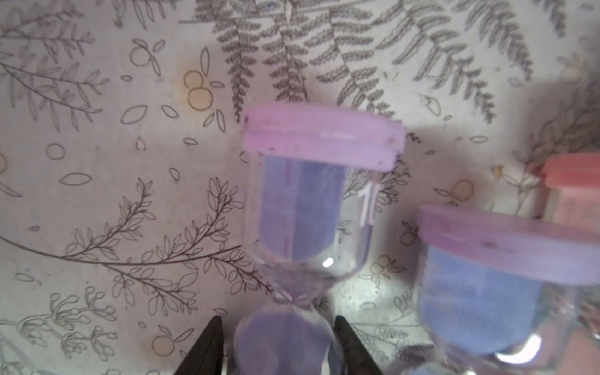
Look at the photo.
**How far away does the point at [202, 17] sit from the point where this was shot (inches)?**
roughly 3.1 inches

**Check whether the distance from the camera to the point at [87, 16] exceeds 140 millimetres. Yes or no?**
no

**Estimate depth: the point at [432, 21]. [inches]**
roughly 3.4 inches

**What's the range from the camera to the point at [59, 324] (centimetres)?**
roughly 8.4 centimetres

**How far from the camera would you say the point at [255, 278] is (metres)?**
roughly 0.091 metres

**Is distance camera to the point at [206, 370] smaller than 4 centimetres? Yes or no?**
no

